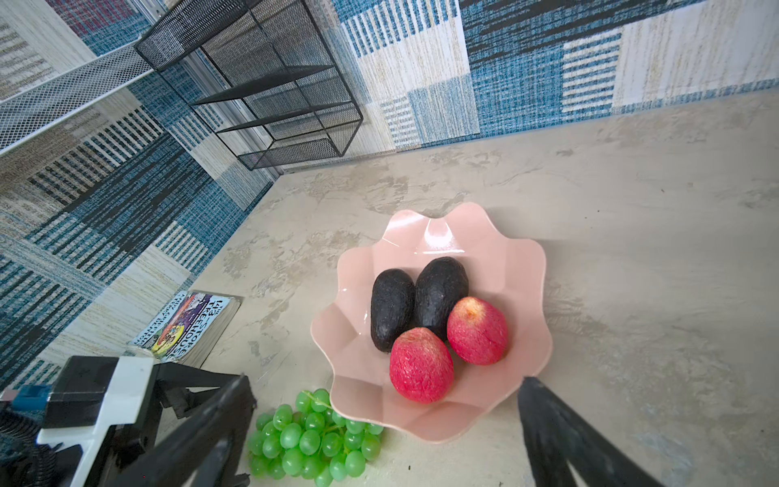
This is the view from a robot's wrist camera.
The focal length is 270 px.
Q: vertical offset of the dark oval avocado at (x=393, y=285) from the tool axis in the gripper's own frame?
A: The up/down offset of the dark oval avocado at (x=393, y=285) from the tool axis, in the end effector's frame, is 9.7 centimeters down.
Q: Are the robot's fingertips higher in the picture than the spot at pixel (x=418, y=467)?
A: Yes.
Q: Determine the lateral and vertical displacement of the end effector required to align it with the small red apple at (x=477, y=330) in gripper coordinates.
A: To center the small red apple at (x=477, y=330) on the tool axis, the gripper moves 8.2 centimeters to the right and 8.5 centimeters down.
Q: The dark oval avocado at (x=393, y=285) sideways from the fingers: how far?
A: 1.3 centimeters to the right or so.
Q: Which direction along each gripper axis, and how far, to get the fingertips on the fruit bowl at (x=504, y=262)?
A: The hand-frame displacement from the fingertips to the fruit bowl at (x=504, y=262) is 13.3 centimeters to the right, 6.7 centimeters down and 19.3 centimeters forward.
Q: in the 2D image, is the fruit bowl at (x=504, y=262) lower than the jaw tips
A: No.
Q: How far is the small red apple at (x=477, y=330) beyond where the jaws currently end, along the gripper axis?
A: Roughly 11.7 centimeters.
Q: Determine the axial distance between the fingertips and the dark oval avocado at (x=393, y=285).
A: The dark oval avocado at (x=393, y=285): 19.8 centimeters.
